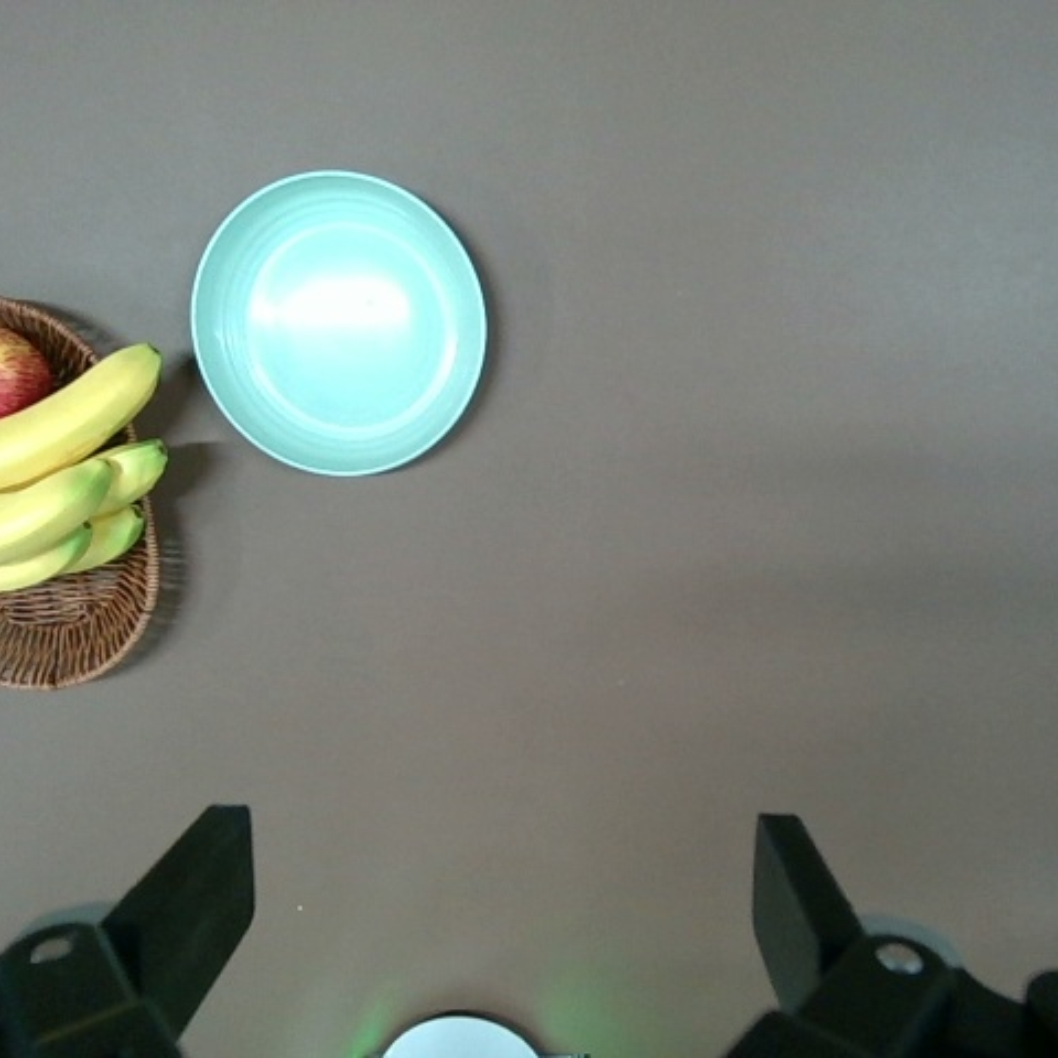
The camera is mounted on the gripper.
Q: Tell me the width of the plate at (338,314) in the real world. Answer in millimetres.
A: 197 mm
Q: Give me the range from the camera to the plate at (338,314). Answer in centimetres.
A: 58.4 cm
